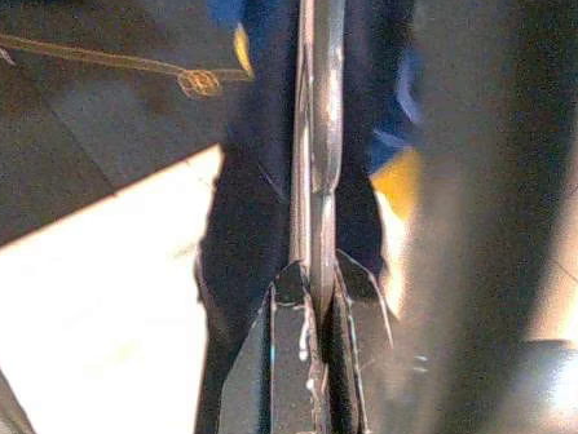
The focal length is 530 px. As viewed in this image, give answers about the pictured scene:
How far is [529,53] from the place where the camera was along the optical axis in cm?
7.1

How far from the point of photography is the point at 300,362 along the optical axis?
7.8cm

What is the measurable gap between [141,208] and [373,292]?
1.006 meters

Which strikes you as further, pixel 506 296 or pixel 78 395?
pixel 78 395

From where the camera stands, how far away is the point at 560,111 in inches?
2.84

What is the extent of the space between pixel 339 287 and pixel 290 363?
0.017 meters

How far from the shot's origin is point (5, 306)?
0.898 meters

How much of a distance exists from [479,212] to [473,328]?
1.9 centimetres

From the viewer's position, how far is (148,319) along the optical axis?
0.930 metres

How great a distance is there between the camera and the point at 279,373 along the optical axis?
0.075 metres

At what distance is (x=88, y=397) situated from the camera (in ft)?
2.783

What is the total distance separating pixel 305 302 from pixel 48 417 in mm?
881

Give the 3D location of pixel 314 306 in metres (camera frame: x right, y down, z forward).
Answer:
(0.004, 0.015, 0.091)

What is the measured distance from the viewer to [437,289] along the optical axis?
0.284 feet

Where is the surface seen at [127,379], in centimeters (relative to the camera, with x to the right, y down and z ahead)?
(-26.8, 26.9, 87.3)

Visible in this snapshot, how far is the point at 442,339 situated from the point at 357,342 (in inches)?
0.58

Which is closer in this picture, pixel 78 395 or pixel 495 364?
pixel 495 364

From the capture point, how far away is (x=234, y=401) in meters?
0.073

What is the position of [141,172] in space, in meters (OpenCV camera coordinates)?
(-0.310, -0.094, 1.091)

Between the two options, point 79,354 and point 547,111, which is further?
point 79,354
